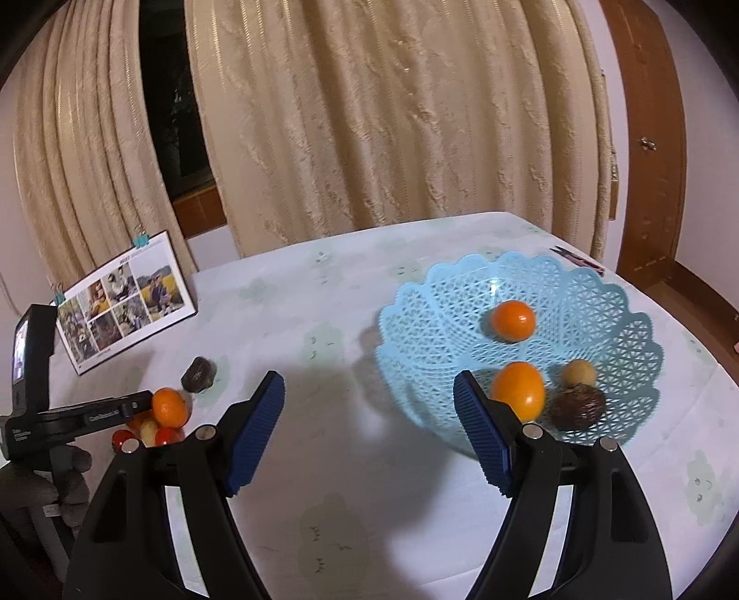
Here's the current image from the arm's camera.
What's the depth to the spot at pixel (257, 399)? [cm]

About 8.9 centimeters from the camera.

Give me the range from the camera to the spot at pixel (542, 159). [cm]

Approximately 61.1 centimeters.

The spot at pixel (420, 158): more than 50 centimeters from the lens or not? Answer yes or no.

Yes.

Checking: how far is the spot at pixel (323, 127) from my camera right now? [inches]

Somewhere near 23.5 inches.

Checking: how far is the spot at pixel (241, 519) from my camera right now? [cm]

It's roughly 13.3 centimeters from the lens.

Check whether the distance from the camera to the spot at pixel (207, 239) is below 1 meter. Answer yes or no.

Yes.

